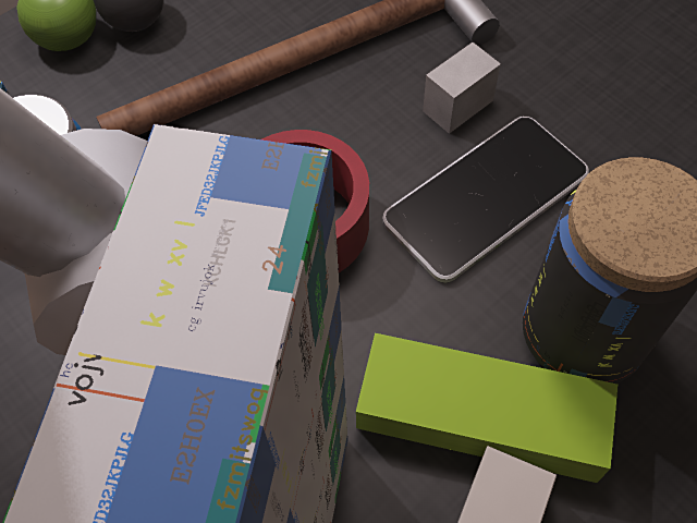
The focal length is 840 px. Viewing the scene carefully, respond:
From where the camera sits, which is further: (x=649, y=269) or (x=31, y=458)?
(x=649, y=269)

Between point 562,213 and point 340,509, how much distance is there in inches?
8.74

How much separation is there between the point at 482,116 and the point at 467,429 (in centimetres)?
26.8

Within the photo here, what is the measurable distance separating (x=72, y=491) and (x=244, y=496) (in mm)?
44

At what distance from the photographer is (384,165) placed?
2.093 ft

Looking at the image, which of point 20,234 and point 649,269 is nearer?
point 20,234

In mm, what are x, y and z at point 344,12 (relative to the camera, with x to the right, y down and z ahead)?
(-3, -212, 716)

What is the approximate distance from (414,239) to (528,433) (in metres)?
0.163

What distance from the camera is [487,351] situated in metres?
0.562

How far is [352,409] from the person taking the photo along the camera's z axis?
54.4cm

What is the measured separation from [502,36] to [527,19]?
0.030 meters

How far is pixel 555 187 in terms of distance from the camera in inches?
24.23

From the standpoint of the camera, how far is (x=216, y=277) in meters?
0.244

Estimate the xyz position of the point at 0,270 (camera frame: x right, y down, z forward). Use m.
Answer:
(-0.248, 0.007, 0.599)

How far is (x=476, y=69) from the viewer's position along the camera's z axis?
0.628m

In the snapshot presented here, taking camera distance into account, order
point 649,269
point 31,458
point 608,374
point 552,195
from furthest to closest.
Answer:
point 552,195 → point 608,374 → point 649,269 → point 31,458

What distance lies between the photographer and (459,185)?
618 millimetres

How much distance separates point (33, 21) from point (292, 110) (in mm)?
214

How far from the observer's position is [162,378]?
0.229m

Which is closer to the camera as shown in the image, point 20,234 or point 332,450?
point 20,234

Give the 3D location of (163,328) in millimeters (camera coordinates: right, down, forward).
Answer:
(-52, 19, 237)

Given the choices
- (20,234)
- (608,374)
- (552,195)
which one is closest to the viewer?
(20,234)

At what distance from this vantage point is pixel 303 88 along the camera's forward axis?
2.217ft
